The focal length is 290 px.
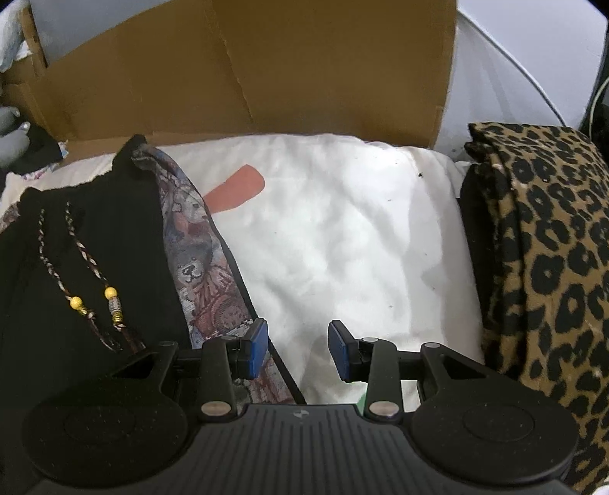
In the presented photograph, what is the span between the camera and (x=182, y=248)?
20.0 centimetres

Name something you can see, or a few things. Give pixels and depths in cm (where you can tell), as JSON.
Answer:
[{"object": "folded leopard-print garment", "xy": [555, 247]}, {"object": "white sheet", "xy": [344, 236], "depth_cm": 22.2}]

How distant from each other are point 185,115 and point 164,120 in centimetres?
4.8

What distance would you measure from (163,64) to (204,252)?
0.30 metres

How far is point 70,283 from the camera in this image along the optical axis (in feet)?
0.63

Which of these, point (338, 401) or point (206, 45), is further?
point (206, 45)

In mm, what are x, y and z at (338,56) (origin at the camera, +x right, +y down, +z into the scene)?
(34, -193, 240)

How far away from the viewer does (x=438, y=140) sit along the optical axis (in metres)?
0.29

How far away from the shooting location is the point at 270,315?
18.8cm

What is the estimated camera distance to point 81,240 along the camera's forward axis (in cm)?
21.6

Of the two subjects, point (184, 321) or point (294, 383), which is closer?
point (294, 383)

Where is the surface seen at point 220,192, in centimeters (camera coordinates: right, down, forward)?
(-8.3, -5.5, 27.2)

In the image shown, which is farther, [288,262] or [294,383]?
[288,262]

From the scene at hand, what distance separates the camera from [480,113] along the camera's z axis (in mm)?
255

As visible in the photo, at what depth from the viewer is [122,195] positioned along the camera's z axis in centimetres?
24.9

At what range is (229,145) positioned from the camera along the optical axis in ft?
1.05

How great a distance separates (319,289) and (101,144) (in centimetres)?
53.1

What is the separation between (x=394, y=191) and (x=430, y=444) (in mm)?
224
